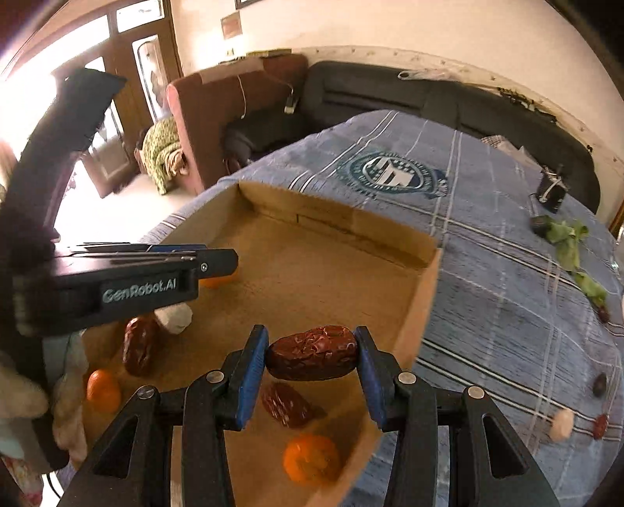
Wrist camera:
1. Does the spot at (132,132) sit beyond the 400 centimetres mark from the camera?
nope
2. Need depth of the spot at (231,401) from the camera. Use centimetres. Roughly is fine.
7 centimetres
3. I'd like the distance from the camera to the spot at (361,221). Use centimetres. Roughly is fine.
19 centimetres
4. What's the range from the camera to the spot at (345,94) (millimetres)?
1103 millimetres
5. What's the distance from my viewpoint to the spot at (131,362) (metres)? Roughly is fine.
0.13 metres
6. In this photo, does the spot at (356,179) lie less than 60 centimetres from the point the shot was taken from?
yep
